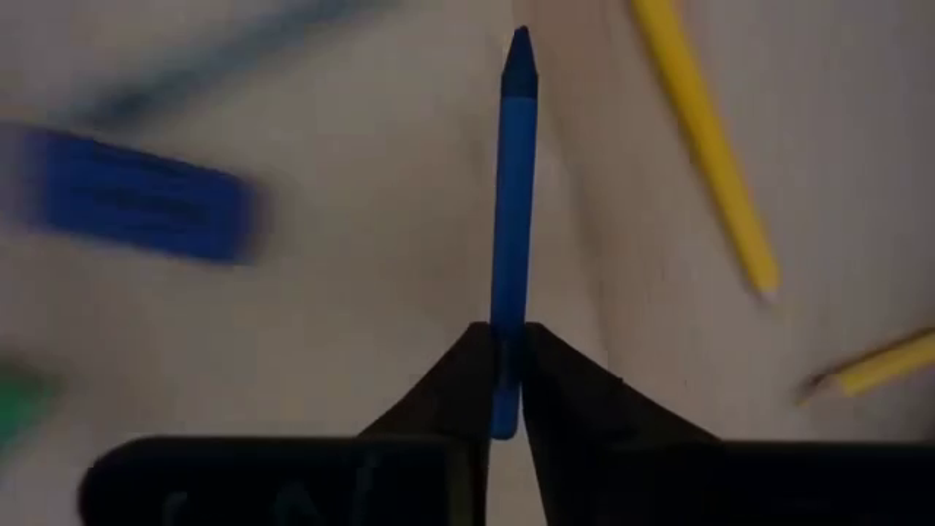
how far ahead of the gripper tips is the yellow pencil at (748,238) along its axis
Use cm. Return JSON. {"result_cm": 3.0}
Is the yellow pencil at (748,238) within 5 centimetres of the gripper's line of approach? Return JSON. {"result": false}
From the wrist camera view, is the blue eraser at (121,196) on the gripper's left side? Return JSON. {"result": true}
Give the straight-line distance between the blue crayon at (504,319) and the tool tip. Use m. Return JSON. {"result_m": 0.016}
